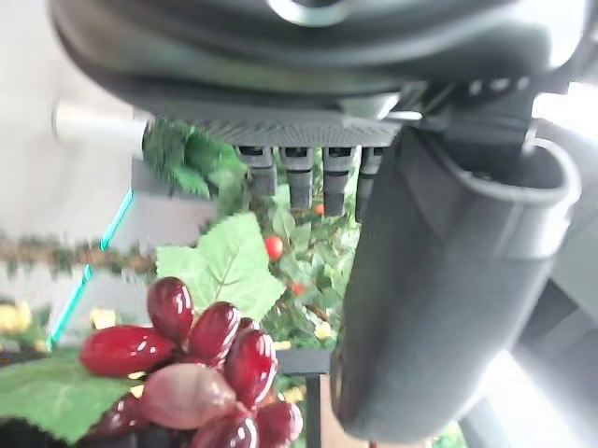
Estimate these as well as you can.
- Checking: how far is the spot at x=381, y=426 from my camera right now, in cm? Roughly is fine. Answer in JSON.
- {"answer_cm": 9}
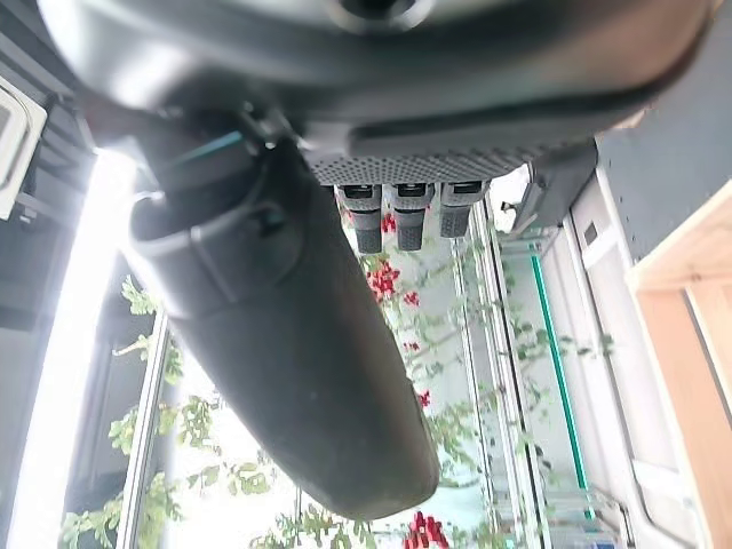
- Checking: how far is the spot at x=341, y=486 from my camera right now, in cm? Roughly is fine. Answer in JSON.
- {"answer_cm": 8}
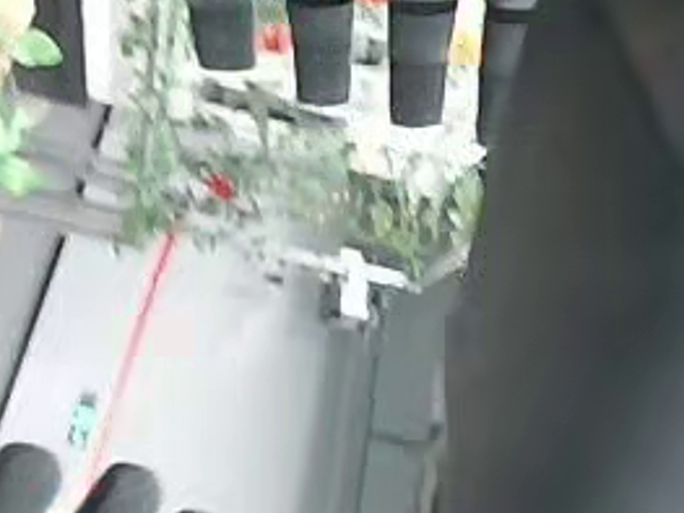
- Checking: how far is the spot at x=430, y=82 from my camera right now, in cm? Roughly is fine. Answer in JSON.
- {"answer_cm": 16}
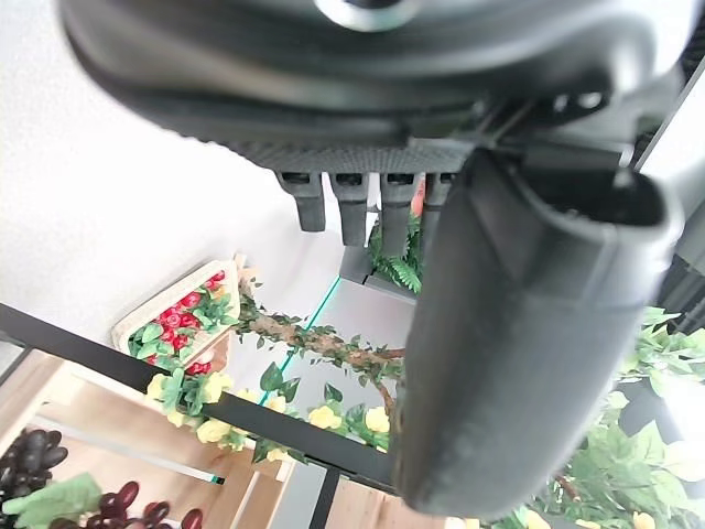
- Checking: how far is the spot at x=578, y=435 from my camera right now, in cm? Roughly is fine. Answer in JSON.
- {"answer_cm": 7}
